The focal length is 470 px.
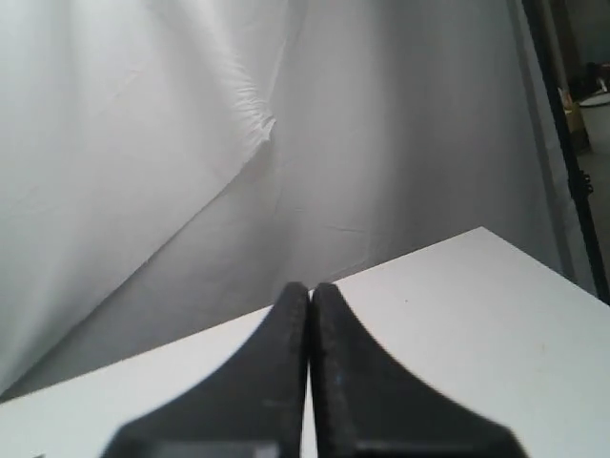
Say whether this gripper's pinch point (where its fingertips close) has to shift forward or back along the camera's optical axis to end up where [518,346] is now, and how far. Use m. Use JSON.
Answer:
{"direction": "forward", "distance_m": 0.303}

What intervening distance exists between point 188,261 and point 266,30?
0.435 meters

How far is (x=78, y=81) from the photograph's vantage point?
772 millimetres

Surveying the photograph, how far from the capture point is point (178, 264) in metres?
0.884

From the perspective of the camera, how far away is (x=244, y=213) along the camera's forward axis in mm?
855

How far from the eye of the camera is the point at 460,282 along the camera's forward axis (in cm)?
55.3

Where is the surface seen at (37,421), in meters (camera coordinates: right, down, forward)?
(-0.336, 0.266, 0.597)

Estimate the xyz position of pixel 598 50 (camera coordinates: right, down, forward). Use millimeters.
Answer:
(1074, -584, 1731)

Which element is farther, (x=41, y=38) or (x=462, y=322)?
(x=41, y=38)

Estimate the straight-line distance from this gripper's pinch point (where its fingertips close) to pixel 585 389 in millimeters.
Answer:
333

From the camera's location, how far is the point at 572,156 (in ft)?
2.618

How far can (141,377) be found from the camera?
0.612 m

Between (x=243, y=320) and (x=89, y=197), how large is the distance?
1.259 ft

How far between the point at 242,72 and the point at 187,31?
0.106 metres

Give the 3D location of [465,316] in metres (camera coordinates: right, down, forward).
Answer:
(0.168, 0.110, 0.491)

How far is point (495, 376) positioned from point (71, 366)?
2.756 feet

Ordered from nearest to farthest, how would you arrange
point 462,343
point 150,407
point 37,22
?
point 462,343 < point 150,407 < point 37,22

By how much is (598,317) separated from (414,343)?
0.165 metres

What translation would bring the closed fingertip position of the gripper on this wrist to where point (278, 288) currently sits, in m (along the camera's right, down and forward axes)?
(-0.050, 0.117, 0.779)

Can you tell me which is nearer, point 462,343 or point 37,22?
point 462,343

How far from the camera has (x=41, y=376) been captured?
940 mm

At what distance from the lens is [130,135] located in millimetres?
804

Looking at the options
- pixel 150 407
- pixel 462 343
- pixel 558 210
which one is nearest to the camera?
pixel 462 343

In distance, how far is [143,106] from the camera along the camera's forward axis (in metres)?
0.791

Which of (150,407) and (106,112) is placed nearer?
(150,407)

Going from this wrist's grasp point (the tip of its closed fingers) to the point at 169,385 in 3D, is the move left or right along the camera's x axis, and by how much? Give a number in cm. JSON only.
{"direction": "left", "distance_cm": 16.4}

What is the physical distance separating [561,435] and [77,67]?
31.43 inches
